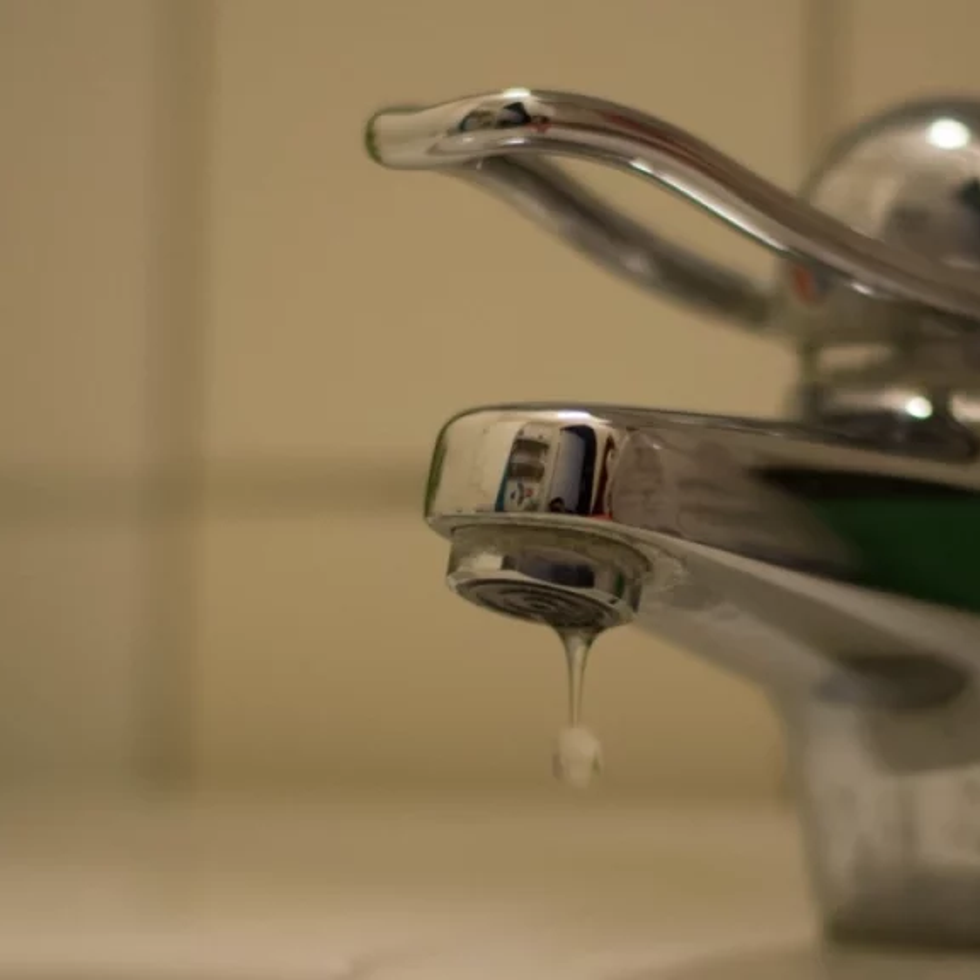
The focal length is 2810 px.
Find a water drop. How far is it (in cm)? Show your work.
Position in the image: (575, 735)
Edge pixels: (575, 630), (577, 788)
Apparent size = sqrt((577 - 575)**2 + (788 - 630)**2) = 158 px
Real size ~ 2.0 cm
Depth = focal length * real size / apparent size = 2810 * 2.0 / 158 = 35.6 cm
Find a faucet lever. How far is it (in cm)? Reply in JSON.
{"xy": [689, 172], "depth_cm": 34.8}
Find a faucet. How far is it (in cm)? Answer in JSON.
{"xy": [875, 507], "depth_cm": 36.5}
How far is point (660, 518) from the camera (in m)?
0.342
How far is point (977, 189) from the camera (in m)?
0.384
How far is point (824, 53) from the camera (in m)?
0.548
